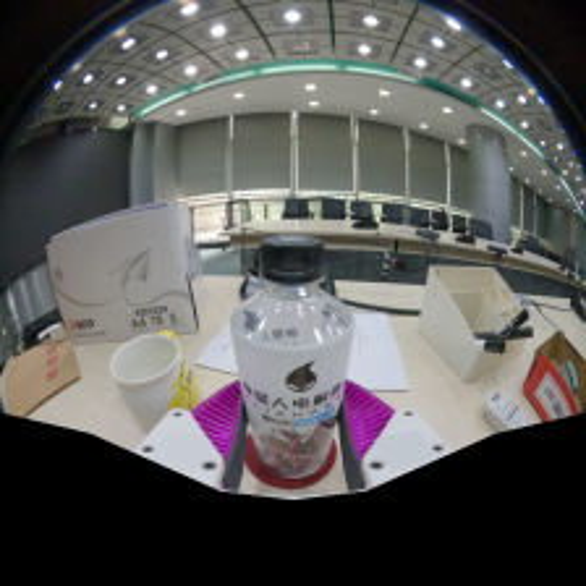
Operator: depth of the white box near <124, 268>
Robot: 286 millimeters.
Operator: Report the point-to-point distance between the white box near <124, 268> and the desk near <414, 364>.
Robot: 469 millimeters.
Operator: How far away does the desk near <414, 364> sit from the point where this was shot?
Robot: 290 millimeters.
Operator: As seen in the photo, which lies farther from the camera: the spot at pixel <375, 262> or the open white carton near <480, 312>?
Robot: The spot at pixel <375, 262>.
